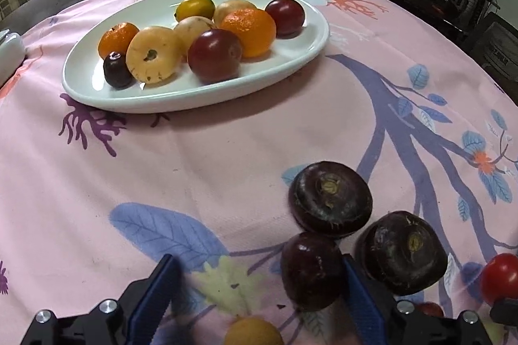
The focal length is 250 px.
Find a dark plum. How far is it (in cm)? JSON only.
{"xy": [310, 274], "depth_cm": 9.4}
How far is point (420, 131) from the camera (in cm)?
16.4
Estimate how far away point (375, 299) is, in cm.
7.7
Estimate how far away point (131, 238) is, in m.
0.123
